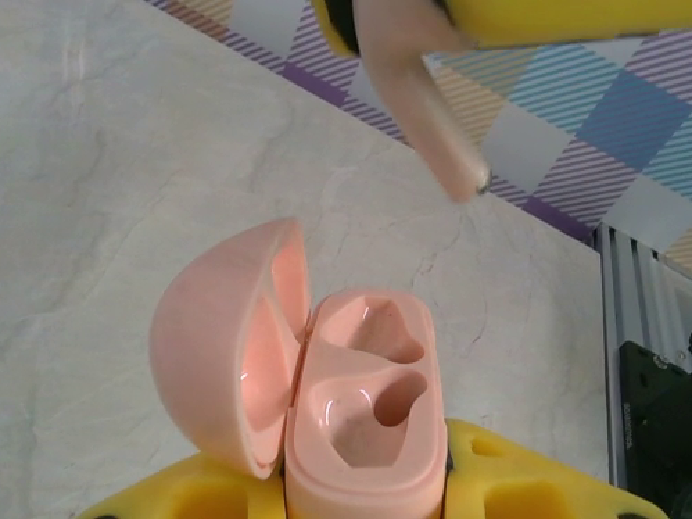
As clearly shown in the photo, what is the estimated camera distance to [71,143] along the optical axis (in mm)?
416

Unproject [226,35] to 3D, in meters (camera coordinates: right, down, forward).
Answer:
(-0.153, -0.288, 0.698)

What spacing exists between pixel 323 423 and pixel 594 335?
47.5 centimetres

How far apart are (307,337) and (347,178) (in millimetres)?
441

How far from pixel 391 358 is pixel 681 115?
615 mm

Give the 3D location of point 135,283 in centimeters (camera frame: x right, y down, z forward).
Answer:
(-13.3, 1.5, 34.7)

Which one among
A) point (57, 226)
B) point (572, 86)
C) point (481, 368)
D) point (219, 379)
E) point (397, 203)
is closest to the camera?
point (219, 379)

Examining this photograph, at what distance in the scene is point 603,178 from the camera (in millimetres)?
627

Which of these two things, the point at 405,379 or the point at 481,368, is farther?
the point at 481,368

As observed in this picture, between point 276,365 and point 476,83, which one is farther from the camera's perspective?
point 476,83

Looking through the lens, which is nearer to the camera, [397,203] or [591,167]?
[397,203]

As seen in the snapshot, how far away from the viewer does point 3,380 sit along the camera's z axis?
276mm

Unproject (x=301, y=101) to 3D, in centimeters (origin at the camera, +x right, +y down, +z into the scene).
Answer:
(-4.8, -17.2, 59.3)

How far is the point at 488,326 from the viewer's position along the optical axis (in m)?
0.440

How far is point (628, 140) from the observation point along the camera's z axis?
0.596 m

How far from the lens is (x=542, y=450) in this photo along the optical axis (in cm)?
36.9

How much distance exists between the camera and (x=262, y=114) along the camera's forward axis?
54.6cm

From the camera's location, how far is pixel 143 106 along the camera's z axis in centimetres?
48.3

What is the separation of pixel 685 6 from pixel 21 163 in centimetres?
42.8

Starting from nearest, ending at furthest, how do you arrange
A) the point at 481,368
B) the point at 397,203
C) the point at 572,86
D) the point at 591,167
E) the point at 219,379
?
the point at 219,379 < the point at 481,368 < the point at 397,203 < the point at 572,86 < the point at 591,167

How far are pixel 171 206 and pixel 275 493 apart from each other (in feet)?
1.212

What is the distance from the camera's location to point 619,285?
0.565m

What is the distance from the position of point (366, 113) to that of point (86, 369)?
1.614 feet
